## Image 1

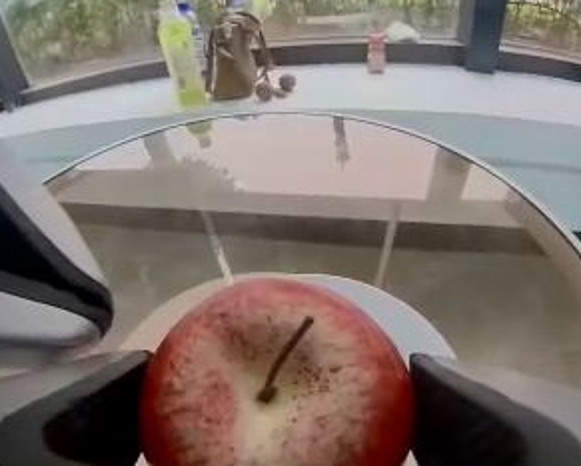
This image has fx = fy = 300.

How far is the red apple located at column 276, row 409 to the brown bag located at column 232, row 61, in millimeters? 650 millimetres
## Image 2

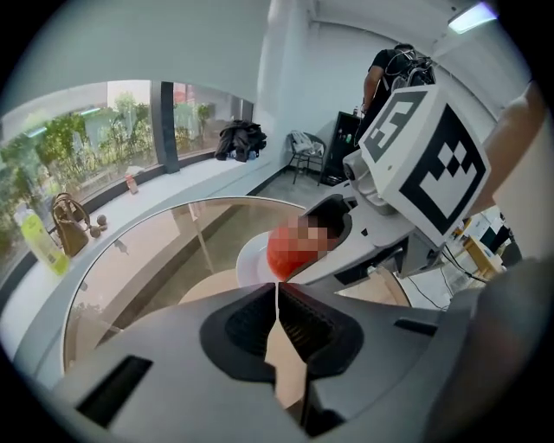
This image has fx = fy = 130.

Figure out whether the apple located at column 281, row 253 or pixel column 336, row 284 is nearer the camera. pixel column 336, row 284
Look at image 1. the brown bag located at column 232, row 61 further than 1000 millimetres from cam nope
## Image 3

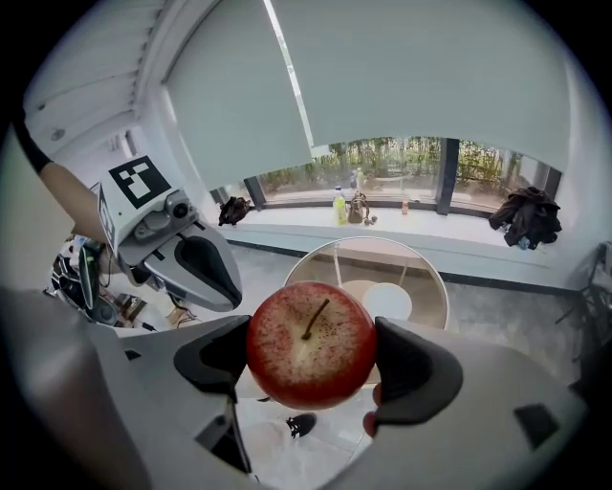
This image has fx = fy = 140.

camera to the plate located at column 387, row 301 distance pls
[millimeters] 426 millimetres
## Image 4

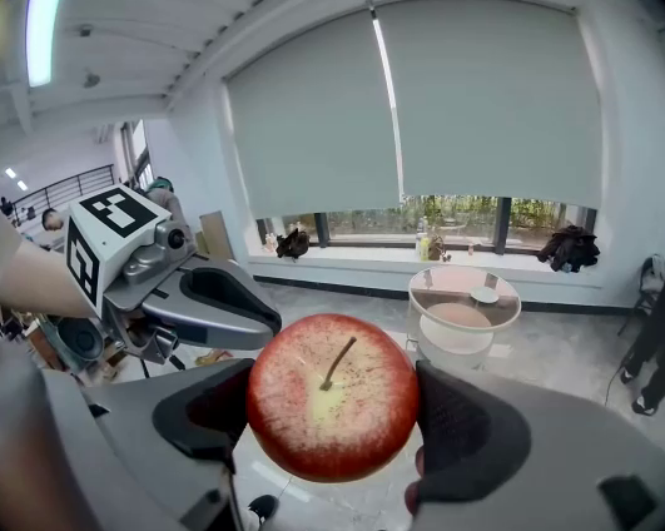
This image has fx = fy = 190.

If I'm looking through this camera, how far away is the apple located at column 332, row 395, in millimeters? 59 millimetres
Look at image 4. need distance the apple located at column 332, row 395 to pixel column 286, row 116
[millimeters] 2229 millimetres
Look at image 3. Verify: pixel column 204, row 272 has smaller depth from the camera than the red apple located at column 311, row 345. nope
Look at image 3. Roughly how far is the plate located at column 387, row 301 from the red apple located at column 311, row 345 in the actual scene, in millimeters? 471 millimetres
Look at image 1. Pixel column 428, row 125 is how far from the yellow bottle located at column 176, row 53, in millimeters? 531 millimetres
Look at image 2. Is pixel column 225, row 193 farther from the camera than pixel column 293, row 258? yep
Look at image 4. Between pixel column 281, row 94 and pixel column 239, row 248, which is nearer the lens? pixel column 281, row 94
